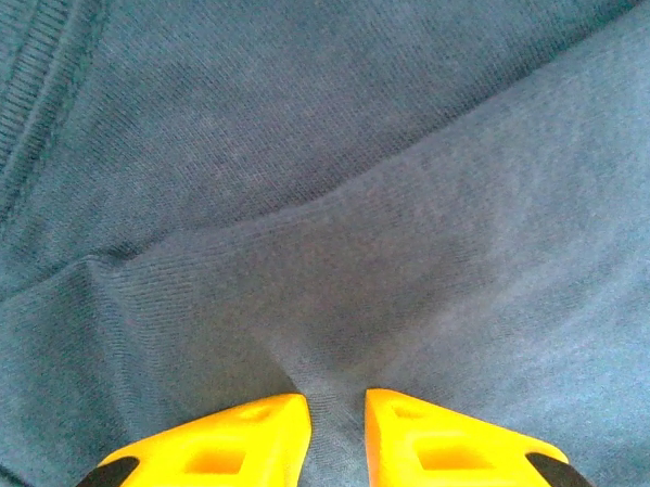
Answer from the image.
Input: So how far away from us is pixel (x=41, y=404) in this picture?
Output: Pixel (x=41, y=404) sits about 8.2 cm away.
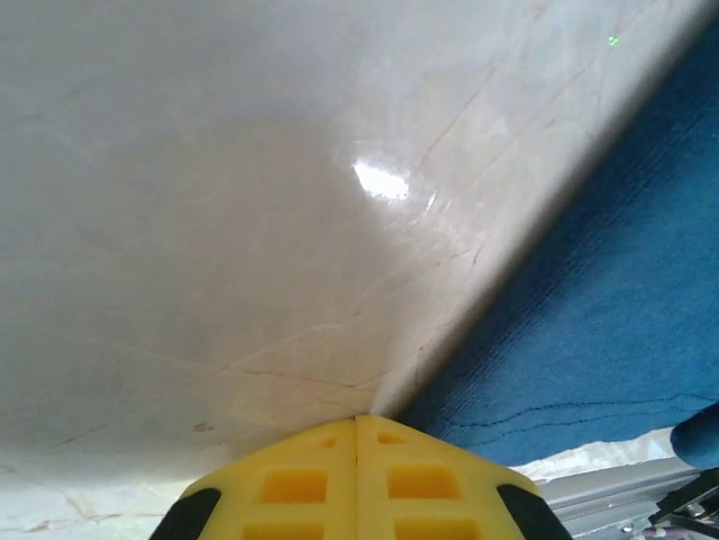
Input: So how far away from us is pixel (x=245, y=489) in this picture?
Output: Pixel (x=245, y=489) sits about 6.2 cm away.
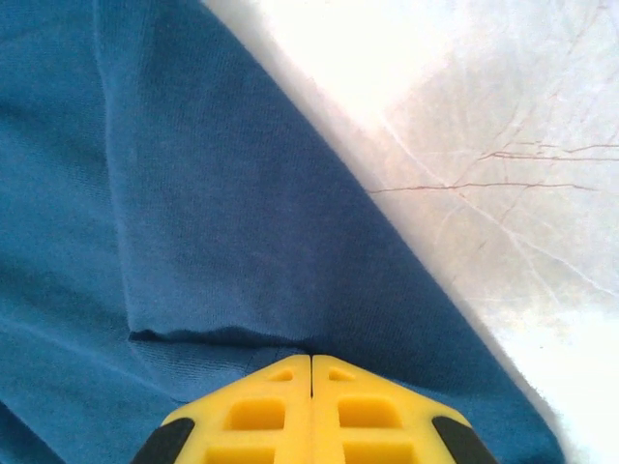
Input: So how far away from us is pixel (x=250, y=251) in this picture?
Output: Pixel (x=250, y=251) sits about 10.0 cm away.
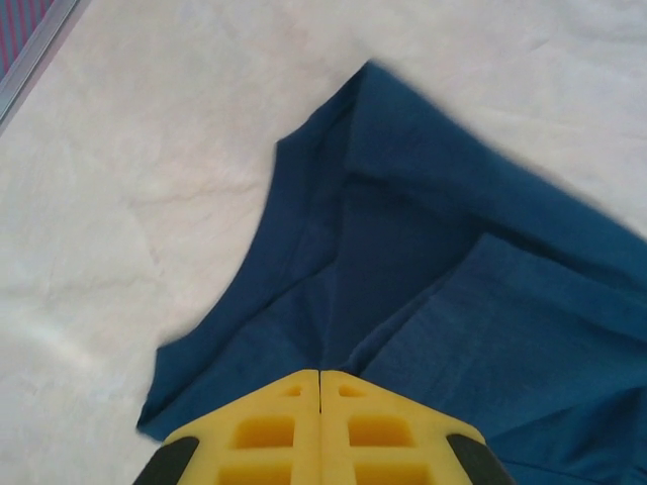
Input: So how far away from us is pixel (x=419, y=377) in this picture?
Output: Pixel (x=419, y=377) sits about 22.2 cm away.
